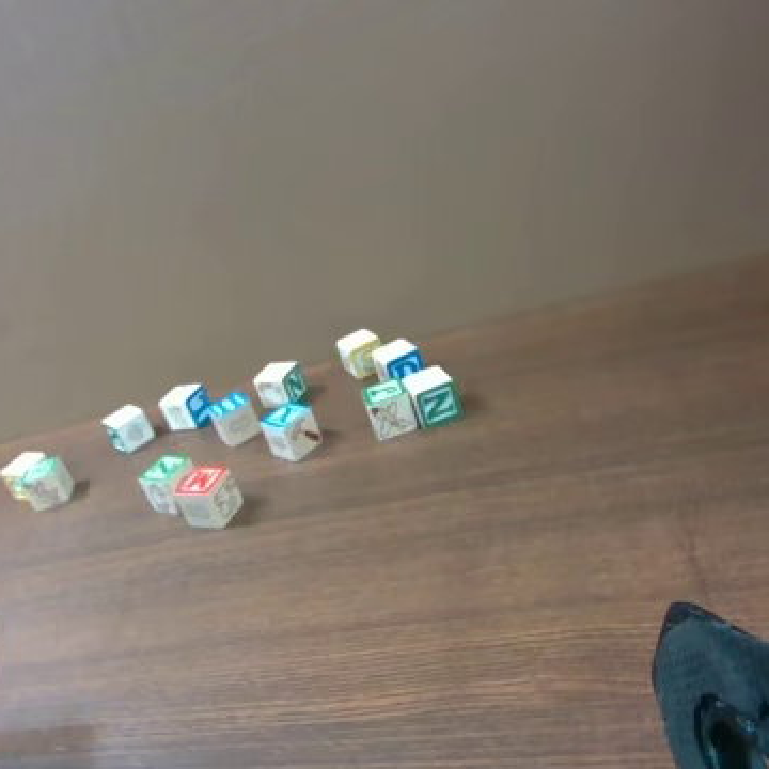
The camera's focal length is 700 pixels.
will need to grip the pale wooden cube at (208, 494), how wide is it
Measure in millimetres. Number only.
41

